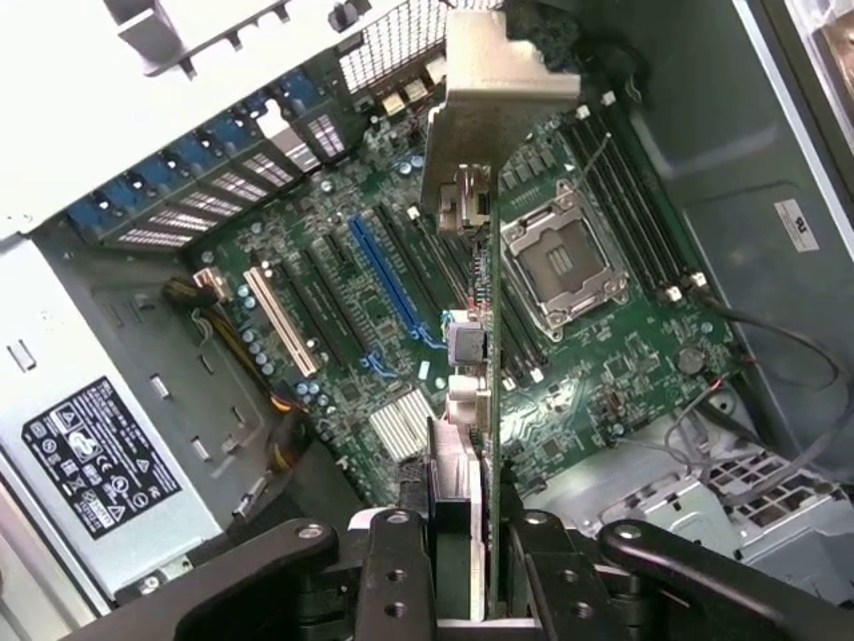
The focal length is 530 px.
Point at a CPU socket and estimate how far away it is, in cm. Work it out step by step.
Pixel: (562, 257)
Edge pixels: (533, 212), (591, 308)
Size in the image = sqrt((591 - 533)**2 + (308 - 212)**2) = 112 px
Actual size ~ 8.2 cm
Distance = focal length * actual size / size in the image = 530 * 8.2 / 112 = 38.8 cm
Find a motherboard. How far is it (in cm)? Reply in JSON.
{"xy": [339, 279], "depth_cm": 38.3}
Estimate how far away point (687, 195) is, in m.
0.36
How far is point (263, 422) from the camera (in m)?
0.36
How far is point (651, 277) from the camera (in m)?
0.39
